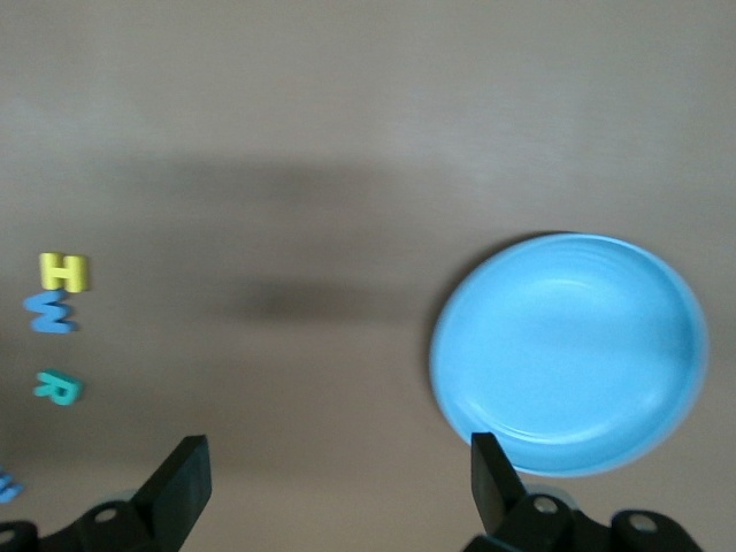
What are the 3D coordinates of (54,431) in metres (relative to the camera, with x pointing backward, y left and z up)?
(-0.409, 0.293, -0.143)

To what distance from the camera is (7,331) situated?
1.274ft

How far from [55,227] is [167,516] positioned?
1.104ft

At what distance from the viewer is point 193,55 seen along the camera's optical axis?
326 mm

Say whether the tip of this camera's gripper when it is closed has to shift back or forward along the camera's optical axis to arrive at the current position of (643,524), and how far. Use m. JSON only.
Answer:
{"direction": "back", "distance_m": 0.071}

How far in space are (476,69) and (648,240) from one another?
0.596 ft

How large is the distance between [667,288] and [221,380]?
36.2 centimetres

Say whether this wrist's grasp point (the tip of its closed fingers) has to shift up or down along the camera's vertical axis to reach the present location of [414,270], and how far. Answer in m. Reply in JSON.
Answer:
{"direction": "up", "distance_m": 0.065}

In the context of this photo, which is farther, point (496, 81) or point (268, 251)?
point (268, 251)

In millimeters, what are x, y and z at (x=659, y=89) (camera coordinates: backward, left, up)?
(-311, -204, 133)

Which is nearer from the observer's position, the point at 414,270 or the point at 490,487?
the point at 490,487

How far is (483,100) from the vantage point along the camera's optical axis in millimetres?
320

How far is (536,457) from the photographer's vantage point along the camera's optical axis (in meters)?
0.362

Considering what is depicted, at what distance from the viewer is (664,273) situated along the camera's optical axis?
31.7cm

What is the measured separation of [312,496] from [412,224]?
26.4 cm

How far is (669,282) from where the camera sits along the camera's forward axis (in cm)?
31.9

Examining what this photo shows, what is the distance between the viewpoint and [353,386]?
0.378m

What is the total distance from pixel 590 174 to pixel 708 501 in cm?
30.5

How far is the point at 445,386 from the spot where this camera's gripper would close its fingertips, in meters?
0.201

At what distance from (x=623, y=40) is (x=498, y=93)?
0.090 meters

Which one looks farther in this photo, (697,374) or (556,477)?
(556,477)

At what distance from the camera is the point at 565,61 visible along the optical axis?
310 millimetres

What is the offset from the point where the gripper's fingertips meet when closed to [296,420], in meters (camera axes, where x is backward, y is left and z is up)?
(-0.225, 0.054, -0.065)

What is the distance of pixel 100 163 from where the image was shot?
348 millimetres

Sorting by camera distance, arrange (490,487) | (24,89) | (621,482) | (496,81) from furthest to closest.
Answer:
(621,482), (24,89), (496,81), (490,487)

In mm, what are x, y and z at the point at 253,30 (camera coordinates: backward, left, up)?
(-319, 84, 179)

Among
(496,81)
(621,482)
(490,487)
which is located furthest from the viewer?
(621,482)
